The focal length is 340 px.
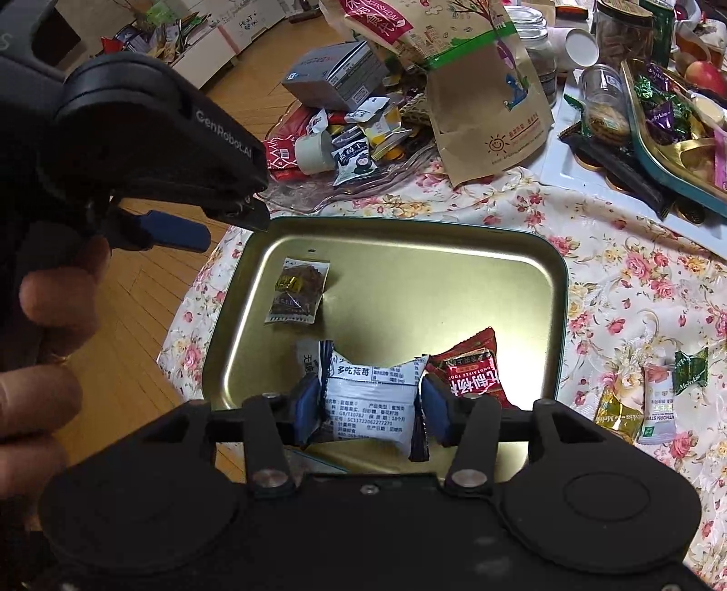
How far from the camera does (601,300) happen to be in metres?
0.235

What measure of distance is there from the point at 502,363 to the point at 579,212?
0.517 feet

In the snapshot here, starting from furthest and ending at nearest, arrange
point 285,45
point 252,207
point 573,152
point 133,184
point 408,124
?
point 285,45, point 408,124, point 573,152, point 252,207, point 133,184

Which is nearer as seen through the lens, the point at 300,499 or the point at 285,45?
the point at 300,499

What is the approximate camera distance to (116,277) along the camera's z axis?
3.500ft

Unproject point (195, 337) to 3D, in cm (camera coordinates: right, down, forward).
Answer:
(-20.5, 4.5, 35.4)

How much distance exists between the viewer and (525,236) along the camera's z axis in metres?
0.253

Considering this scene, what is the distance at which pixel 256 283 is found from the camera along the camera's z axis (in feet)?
1.161

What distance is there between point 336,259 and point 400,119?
6.76 inches

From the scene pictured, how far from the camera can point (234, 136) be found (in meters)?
0.096

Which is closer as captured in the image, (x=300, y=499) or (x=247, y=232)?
(x=300, y=499)

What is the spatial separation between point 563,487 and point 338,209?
31.3 centimetres

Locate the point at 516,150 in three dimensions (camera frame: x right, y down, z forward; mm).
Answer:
(141, -145, 287)

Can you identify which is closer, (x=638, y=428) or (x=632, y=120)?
(x=638, y=428)

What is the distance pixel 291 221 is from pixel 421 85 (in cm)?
25.8

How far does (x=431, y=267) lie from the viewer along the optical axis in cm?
29.9

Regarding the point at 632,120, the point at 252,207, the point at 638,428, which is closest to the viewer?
the point at 252,207

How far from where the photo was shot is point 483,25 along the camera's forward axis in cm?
22.9

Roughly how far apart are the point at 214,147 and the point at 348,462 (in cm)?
24.3

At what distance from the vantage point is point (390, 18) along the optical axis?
0.212 m

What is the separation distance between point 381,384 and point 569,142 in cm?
32.1

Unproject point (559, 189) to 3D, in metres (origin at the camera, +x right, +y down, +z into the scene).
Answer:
(0.167, -0.098, 0.260)

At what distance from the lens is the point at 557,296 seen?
0.248 metres
